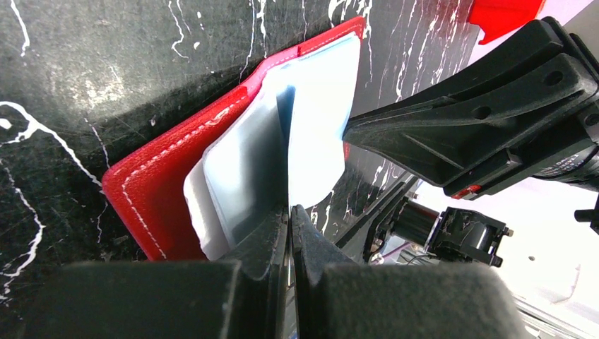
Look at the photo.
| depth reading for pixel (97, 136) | 8.6 cm |
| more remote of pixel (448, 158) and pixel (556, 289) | pixel (556, 289) |
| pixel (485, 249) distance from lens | 40.0 cm |
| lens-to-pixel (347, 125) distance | 19.9 cm |
